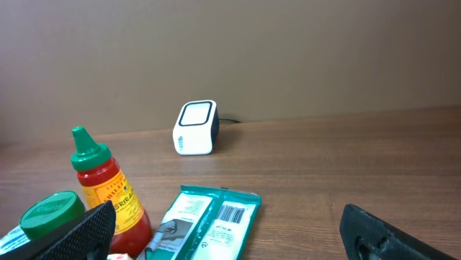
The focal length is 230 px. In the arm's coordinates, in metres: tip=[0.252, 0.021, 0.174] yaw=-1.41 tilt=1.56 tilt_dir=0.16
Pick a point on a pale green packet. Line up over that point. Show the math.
Pale green packet: at (202, 233)
Where the gripper would land: below the picture
Gap right in the picture ≈ -0.060 m
Gap up in the picture ≈ 0.144 m
Picture right, in the arm's axes = (cos(yaw), sin(yaw)) = (cos(-1.41), sin(-1.41)) = (0.160, -0.987)
Picture up, in the arm's axes = (-sin(yaw), cos(yaw)) = (0.987, 0.160)
Move = gap right × picture right + gap up × picture up = -0.060 × (0.160, -0.987) + 0.144 × (0.987, 0.160) = (0.133, 0.082) m
New position = tip + move = (0.252, 0.021) + (0.133, 0.082) = (0.385, 0.103) m
Length of the move = √(0.133² + 0.082²) = 0.156 m
Lined up before the move (within 0.02 m)? 0.156 ≥ 0.02, so no
